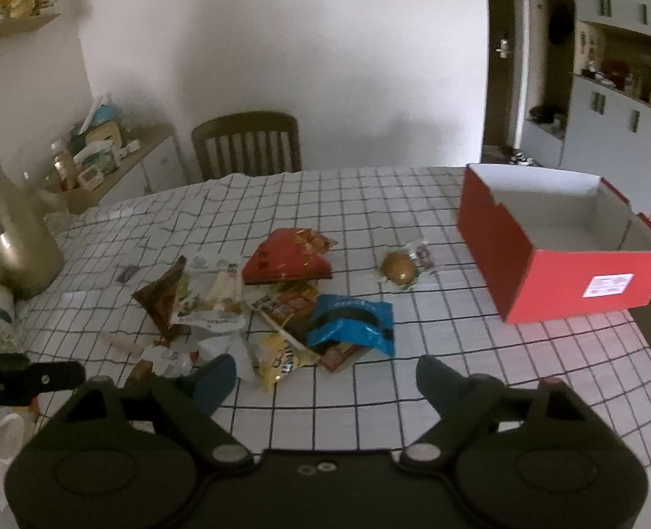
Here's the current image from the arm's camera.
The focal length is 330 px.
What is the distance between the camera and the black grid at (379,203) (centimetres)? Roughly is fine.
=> about 56 cm
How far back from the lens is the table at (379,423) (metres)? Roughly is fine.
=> about 0.26 m
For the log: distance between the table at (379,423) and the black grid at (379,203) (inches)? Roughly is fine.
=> about 15 in
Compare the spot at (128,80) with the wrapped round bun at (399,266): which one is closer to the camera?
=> the wrapped round bun at (399,266)
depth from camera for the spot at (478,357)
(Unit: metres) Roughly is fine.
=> about 0.30 m
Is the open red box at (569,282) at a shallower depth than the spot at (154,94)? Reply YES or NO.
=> YES
